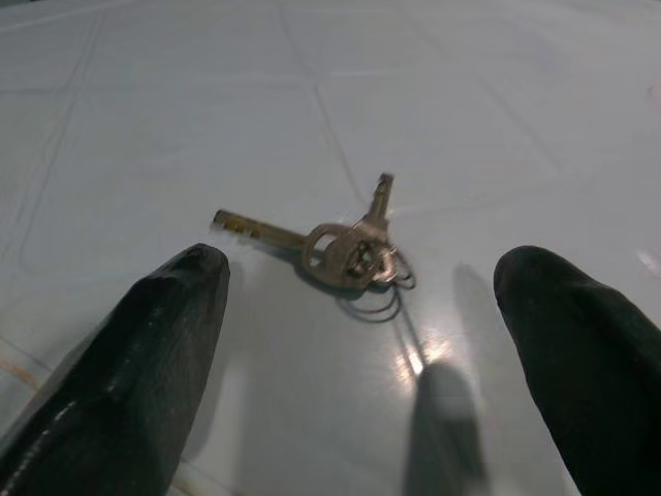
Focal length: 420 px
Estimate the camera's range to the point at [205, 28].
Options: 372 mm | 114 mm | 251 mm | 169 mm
251 mm
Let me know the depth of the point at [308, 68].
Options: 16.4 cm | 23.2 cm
23.2 cm
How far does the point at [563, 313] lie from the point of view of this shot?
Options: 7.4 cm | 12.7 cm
7.4 cm
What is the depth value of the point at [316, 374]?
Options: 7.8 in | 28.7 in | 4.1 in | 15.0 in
4.1 in
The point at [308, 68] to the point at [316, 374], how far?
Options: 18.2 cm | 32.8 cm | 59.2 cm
18.2 cm
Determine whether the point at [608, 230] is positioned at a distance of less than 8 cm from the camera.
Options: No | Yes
No
